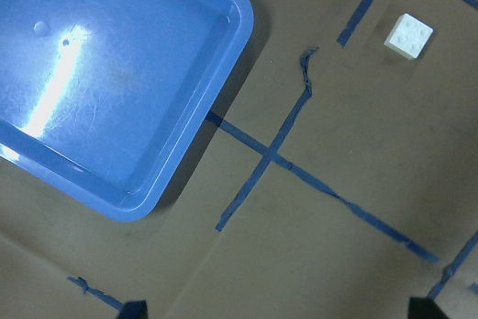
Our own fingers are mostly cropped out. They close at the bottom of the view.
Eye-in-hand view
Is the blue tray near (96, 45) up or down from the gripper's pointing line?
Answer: Up.
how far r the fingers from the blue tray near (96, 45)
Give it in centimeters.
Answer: 37.6 centimeters.
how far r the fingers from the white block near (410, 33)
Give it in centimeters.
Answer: 34.3 centimeters.
